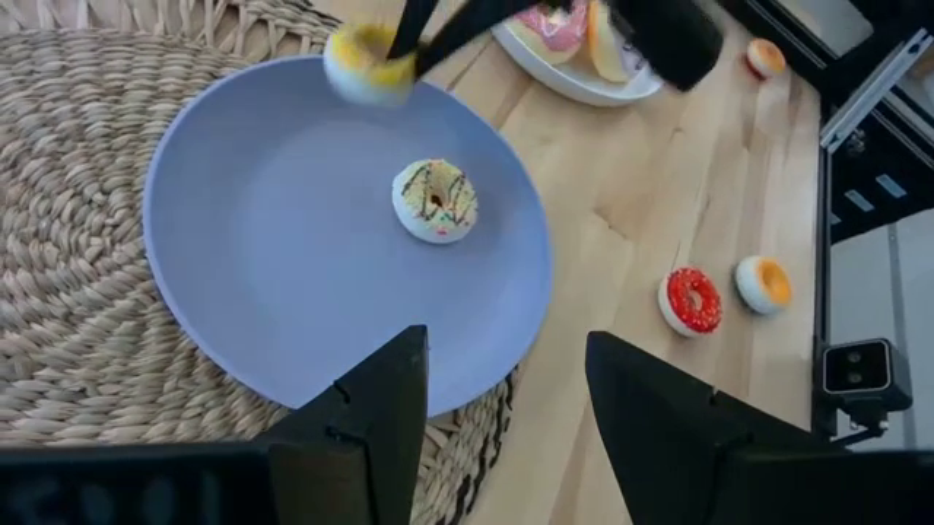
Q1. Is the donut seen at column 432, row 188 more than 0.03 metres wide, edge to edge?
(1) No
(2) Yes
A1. 2

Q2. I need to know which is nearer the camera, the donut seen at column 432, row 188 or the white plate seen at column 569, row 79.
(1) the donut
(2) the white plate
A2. 1

